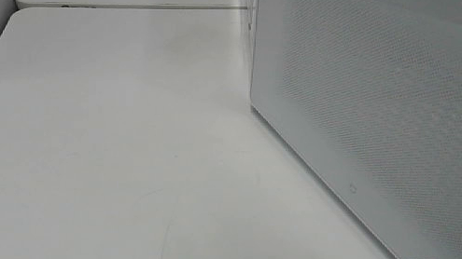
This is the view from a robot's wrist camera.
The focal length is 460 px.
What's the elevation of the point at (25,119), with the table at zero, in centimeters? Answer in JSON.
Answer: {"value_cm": 0.0}
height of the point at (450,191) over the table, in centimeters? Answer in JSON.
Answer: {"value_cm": 10.9}
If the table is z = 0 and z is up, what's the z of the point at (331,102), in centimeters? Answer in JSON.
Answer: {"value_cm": 9.4}
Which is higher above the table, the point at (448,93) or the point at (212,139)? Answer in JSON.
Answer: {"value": "point at (448,93)"}
